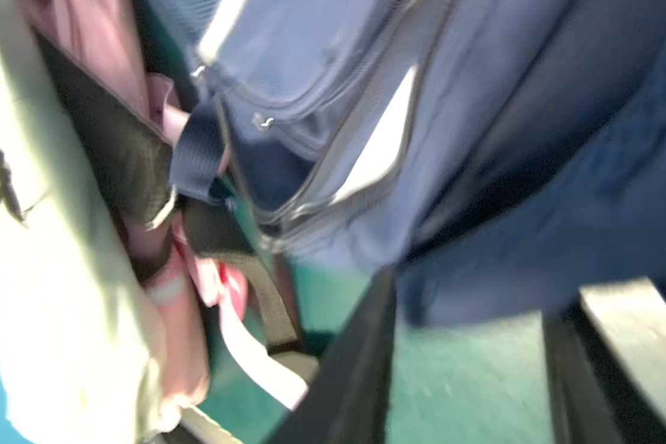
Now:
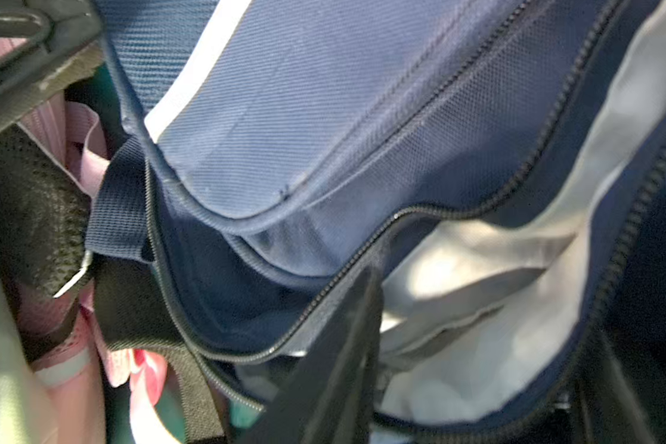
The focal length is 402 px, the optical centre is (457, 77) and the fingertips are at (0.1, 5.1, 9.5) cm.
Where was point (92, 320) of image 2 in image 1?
[185, 252]
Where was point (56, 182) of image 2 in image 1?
[144, 134]
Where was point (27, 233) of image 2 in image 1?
[127, 176]
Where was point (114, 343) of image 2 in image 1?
[201, 253]
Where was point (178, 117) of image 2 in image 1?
[231, 31]
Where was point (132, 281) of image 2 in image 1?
[211, 216]
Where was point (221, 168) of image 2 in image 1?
[272, 65]
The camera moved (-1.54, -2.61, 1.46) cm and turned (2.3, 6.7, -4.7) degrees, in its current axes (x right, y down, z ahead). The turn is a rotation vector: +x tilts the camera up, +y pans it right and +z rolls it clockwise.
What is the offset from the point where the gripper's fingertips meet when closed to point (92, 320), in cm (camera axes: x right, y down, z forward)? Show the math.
In image 1: (185, 252)
Lens distortion: small
With the camera's turn undone = (185, 252) rotated by (-2.3, -6.7, 4.7) degrees = (88, 262)
Shift in y = 262 - 320 = -58 px
Pixels from centre = 262 - 77 = 185 px
Depth = (focal length × move down - pixels from centre × move ahead) / shift = (402 × (-2.61) - 185 × 1.46) / (-58) = (-1049.22 - 270.1) / (-58) = -1319.32 / (-58) = 22.7 cm
Right of the camera ≈ -20.8 cm
Down from the camera ≈ 12.9 cm
From the fingertips = (right, down, depth) - fingertips = (-20.8, 12.9, 22.7) - (0.1, 5.1, 9.5) = (-20.9, 7.8, 13.2) cm
Between the fingers? no
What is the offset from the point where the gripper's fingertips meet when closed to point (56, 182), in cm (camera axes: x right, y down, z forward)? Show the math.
In image 1: (144, 134)
Lens distortion: small
With the camera's turn undone = (144, 134) rotated by (-2.3, -6.7, 4.7) degrees = (53, 127)
Shift in y = 127 - 182 = -55 px
Pixels from centre = 127 - 77 = 50 px
Depth = (focal length × move down - pixels from centre × move ahead) / shift = (402 × (-2.61) - 50 × 1.46) / (-55) = (-1049.22 - 73) / (-55) = -1122.22 / (-55) = 20.4 cm
Right of the camera ≈ -20.5 cm
Down from the camera ≈ 5.0 cm
From the fingertips = (right, down, depth) - fingertips = (-20.5, 5.0, 20.4) - (0.1, 5.1, 9.5) = (-20.6, -0.1, 10.9) cm
Between the fingers? no
